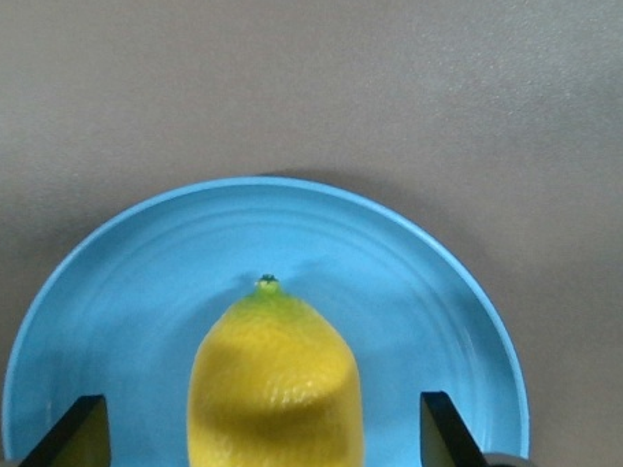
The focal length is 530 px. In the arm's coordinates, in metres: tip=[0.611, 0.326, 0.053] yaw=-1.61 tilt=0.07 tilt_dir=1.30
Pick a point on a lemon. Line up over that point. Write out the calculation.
Lemon: pixel (273, 415)
Going straight down, the gripper lands at: (265, 400)
Error right in the image ≈ 0.003 m
Error up in the image ≈ -0.001 m
Image right, in the arm's axes = (cos(yaw), sin(yaw)) = (cos(-1.61), sin(-1.61)) = (-0.039, -0.999)
Image up, in the arm's axes = (-sin(yaw), cos(yaw)) = (0.999, -0.039)
Move = error right × image right + error up × image up = 0.003 × (-0.039, -0.999) + (-0.001) × (0.999, -0.039) = (-0.001, -0.003) m
New position = tip + move = (0.611, 0.326) + (-0.001, -0.003) = (0.610, 0.323) m
Distance to move = √((-0.001)² + (-0.003)²) = 0.003 m
Lined up before moving (within 0.02 m)? 0.003 < 0.02, so yes
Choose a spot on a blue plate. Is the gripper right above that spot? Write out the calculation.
Blue plate: pixel (107, 303)
Going straight down, the gripper lands at: (265, 400)
Error right in the image ≈ -0.067 m
Error up in the image ≈ 0.018 m
Image right, in the arm's axes = (cos(yaw), sin(yaw)) = (cos(-1.61), sin(-1.61)) = (-0.039, -0.999)
Image up, in the arm's axes = (-sin(yaw), cos(yaw)) = (0.999, -0.039)
Move = error right × image right + error up × image up = -0.067 × (-0.039, -0.999) + 0.018 × (0.999, -0.039) = (0.021, 0.066) m
New position = tip + move = (0.611, 0.326) + (0.021, 0.066) = (0.632, 0.392) m
Distance to move = √(0.021² + 0.066²) = 0.069 m
Lined up (within 0.02 m)? 0.069 ≥ 0.02, so no
